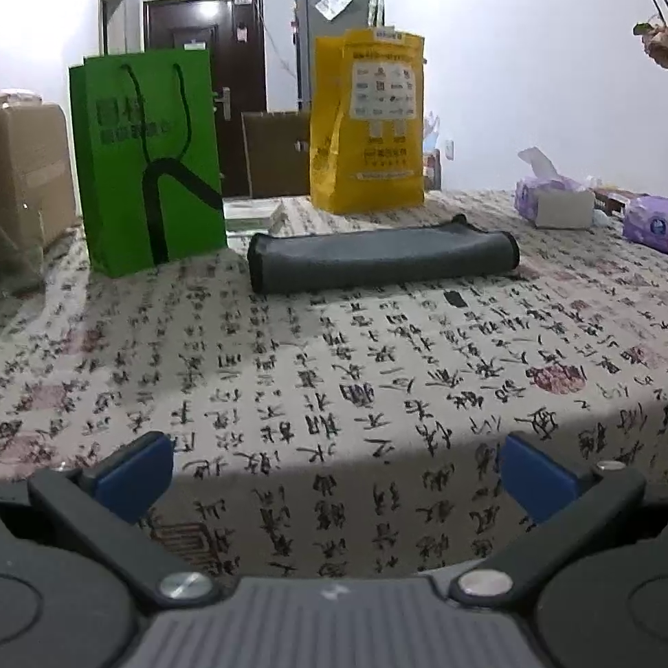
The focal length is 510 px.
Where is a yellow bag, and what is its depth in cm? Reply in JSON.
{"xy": [368, 73], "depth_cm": 74.9}
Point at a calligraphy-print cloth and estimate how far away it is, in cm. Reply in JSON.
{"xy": [338, 429], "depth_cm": 30.2}
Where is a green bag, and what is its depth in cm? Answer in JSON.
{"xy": [143, 110], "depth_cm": 54.7}
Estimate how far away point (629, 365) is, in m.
0.35
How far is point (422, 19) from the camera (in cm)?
231.4
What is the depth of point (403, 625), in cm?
5.1
